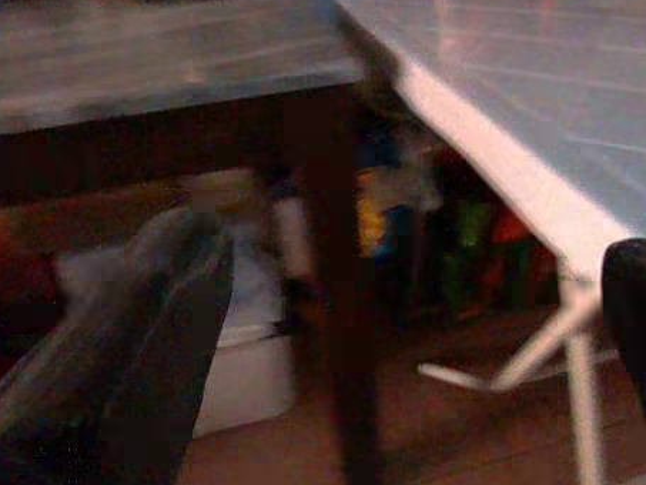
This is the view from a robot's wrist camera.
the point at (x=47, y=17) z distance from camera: 76.5 cm
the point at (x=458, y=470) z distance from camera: 92.4 cm
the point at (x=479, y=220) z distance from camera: 97.8 cm
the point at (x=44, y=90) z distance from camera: 49.9 cm
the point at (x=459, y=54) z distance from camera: 48.4 cm
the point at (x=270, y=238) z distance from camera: 103.8 cm
